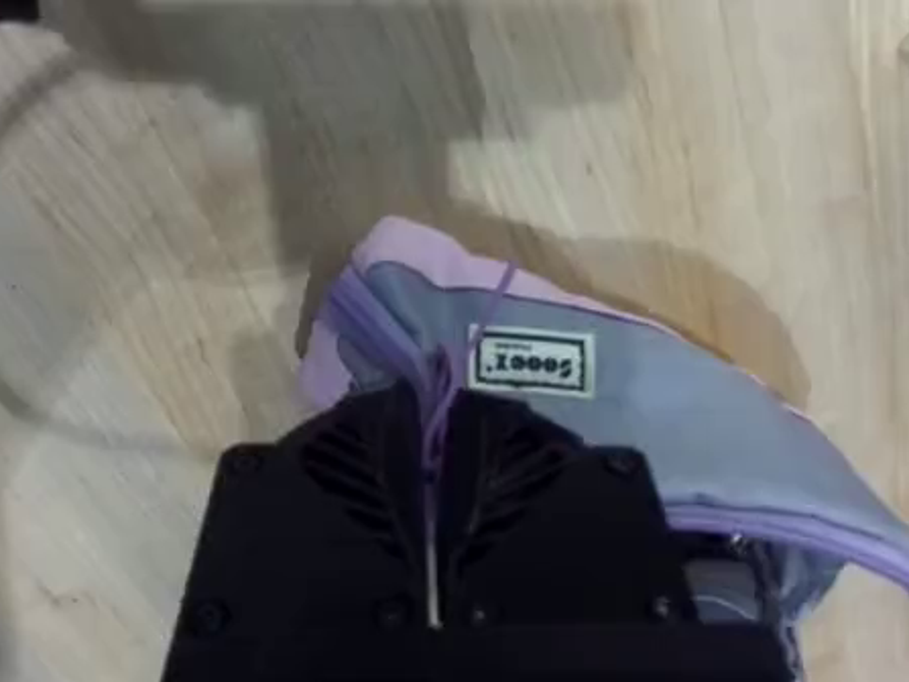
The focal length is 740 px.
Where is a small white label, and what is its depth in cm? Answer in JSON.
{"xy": [533, 363], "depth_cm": 21.1}
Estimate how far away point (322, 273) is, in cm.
25.5
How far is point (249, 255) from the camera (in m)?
0.248
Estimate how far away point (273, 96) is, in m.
0.231
